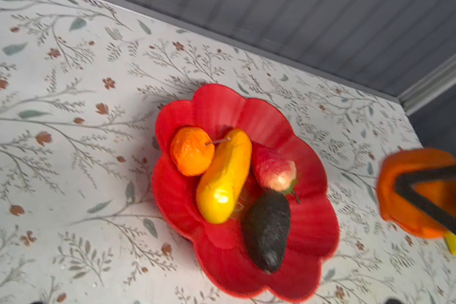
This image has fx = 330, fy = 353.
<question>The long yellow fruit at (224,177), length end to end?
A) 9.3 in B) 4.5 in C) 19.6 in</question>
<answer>B) 4.5 in</answer>
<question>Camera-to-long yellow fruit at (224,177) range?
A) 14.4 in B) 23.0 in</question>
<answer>A) 14.4 in</answer>
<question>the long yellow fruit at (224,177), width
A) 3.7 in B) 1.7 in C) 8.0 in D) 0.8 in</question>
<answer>B) 1.7 in</answer>
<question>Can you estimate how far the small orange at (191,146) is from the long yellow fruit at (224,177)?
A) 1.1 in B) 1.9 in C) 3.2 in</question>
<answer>B) 1.9 in</answer>
